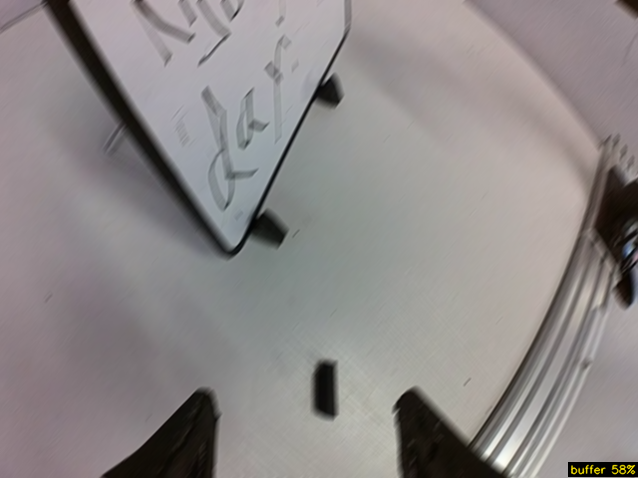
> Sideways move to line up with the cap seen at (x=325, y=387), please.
right: 0.010 m
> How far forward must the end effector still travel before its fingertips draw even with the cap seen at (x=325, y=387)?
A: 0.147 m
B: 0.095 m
B
